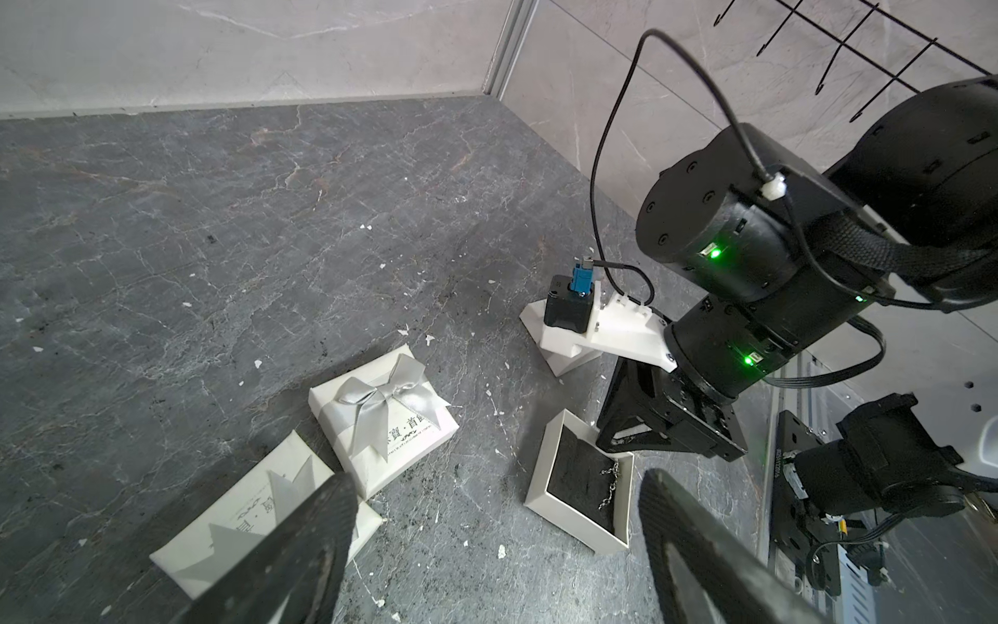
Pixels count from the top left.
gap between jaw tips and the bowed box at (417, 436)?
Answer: 15.7 cm
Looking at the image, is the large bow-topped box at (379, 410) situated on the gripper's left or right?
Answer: Left
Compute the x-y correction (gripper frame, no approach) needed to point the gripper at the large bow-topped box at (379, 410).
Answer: Left 7.8 cm, then down 7.9 cm
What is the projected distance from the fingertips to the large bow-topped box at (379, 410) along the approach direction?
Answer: 11.3 cm
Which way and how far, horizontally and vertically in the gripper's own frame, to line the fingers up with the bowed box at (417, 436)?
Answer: Left 5.5 cm, then down 9.8 cm
